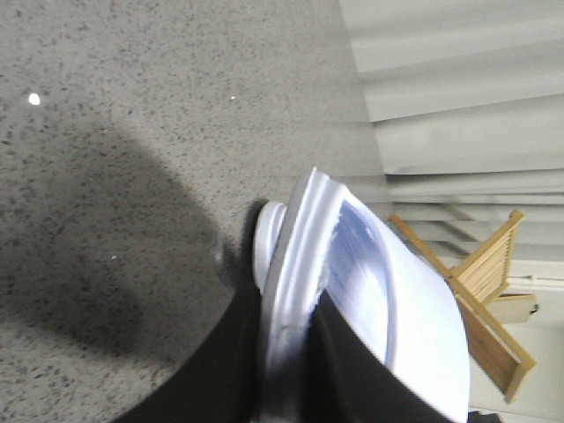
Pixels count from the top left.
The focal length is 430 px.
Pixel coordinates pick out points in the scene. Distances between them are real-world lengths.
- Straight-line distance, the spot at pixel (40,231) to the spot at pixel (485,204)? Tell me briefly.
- roughly 994 mm
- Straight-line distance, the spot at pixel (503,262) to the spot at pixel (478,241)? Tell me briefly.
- roughly 88 mm
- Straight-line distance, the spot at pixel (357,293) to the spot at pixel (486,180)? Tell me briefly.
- roughly 868 mm
